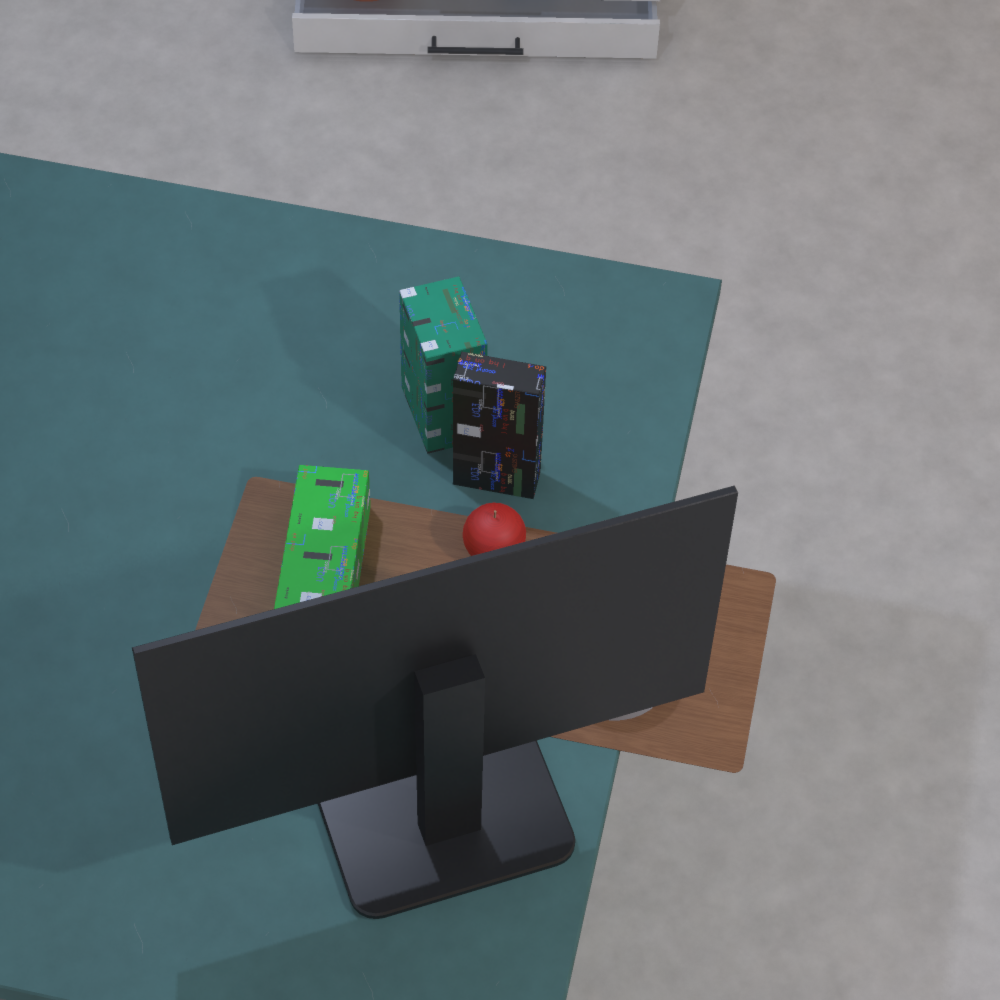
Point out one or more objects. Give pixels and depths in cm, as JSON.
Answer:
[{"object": "monitor", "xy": [437, 699], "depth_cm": 197.7}]

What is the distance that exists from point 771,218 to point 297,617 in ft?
6.549

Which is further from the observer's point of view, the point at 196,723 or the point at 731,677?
the point at 731,677

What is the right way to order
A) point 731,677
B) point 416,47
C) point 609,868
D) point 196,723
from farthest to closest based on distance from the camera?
point 416,47, point 609,868, point 731,677, point 196,723

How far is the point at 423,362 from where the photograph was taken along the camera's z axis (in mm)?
2361

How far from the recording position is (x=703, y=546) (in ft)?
6.487

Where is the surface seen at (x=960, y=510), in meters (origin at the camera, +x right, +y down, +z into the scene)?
(0.663, 0.015, 3.354)

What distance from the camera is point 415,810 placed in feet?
7.231

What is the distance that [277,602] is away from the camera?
7.464 feet

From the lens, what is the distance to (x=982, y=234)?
3675 mm

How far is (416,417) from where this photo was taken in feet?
8.128

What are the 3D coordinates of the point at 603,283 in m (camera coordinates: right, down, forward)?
(0.116, -0.243, 2.615)

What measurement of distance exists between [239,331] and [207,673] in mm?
761

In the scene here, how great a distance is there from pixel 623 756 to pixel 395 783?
924mm

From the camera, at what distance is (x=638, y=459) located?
2.469 m

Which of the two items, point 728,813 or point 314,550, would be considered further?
point 728,813

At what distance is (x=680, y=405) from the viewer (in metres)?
2.514

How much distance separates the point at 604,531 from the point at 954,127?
211.5 centimetres
